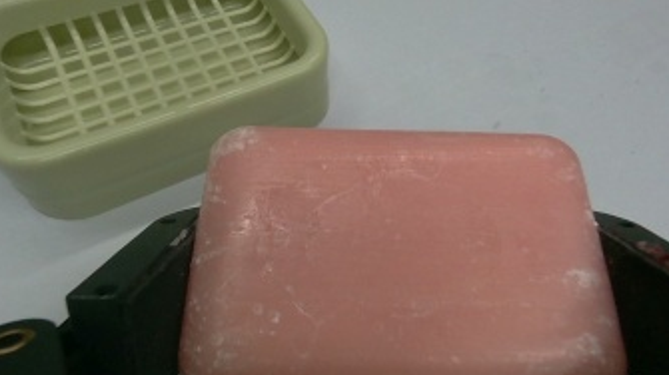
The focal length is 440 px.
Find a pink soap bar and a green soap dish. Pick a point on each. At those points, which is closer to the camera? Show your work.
Pink soap bar: pixel (400, 284), depth ≈ 7.1 cm
Green soap dish: pixel (120, 60), depth ≈ 17.2 cm
Comparison: 7.1 < 17.2
Answer: pink soap bar
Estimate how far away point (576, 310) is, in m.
0.071
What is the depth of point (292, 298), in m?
0.070
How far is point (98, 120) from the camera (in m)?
0.158
